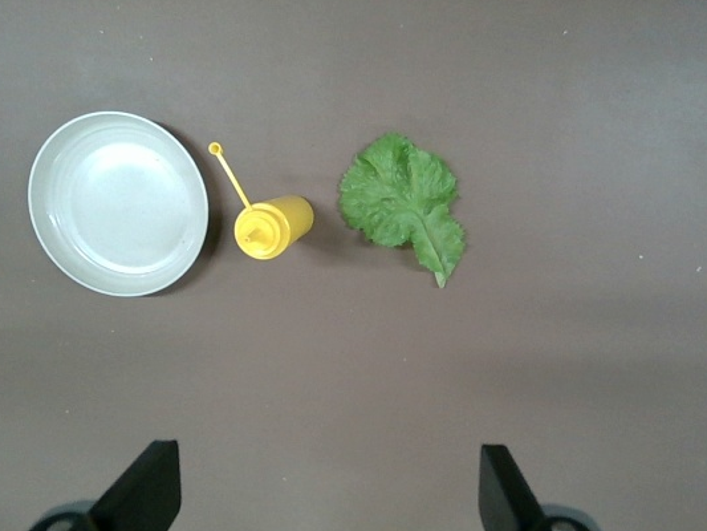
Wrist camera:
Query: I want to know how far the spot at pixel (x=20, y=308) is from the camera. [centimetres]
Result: 61.4 centimetres
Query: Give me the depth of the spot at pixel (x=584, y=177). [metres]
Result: 0.537 metres
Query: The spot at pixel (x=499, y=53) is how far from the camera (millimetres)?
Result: 521 millimetres
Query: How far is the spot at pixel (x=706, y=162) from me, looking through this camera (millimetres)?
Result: 524 millimetres
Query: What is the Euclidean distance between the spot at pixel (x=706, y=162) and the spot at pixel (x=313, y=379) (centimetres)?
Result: 48.7 centimetres
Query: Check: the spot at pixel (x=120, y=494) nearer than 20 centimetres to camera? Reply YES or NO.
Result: YES
